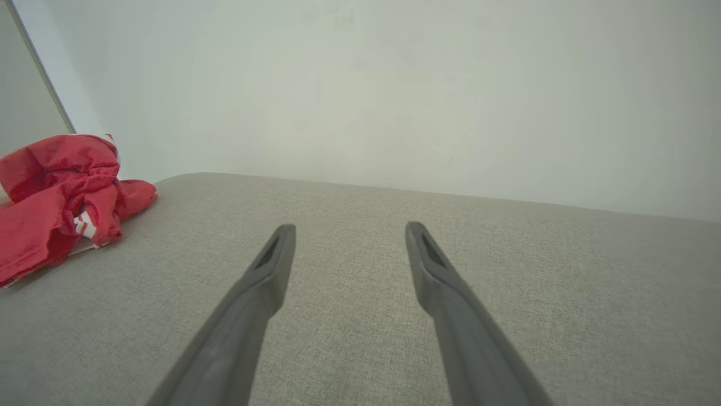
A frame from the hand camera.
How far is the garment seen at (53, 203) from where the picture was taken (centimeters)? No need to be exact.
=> 30cm, roughly.
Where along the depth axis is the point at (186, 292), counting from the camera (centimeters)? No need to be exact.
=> About 25cm.
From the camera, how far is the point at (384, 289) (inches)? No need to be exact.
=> Close to 9in.
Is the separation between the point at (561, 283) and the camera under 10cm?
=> No.
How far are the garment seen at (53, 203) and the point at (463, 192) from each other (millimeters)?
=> They're about 626mm apart.
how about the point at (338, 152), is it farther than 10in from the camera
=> Yes.
